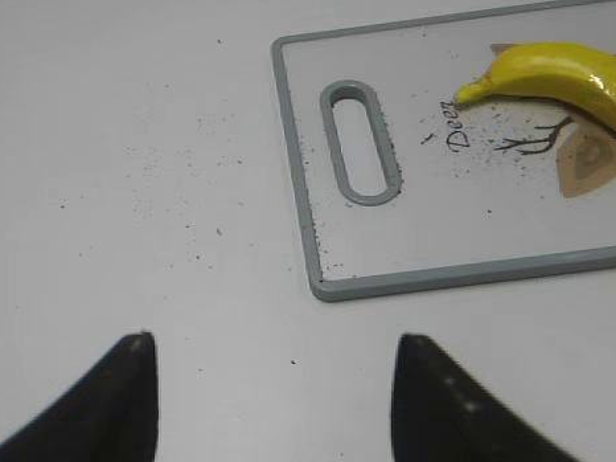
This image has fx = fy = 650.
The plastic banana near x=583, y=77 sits 37.3 centimetres from the gripper's fingertips.
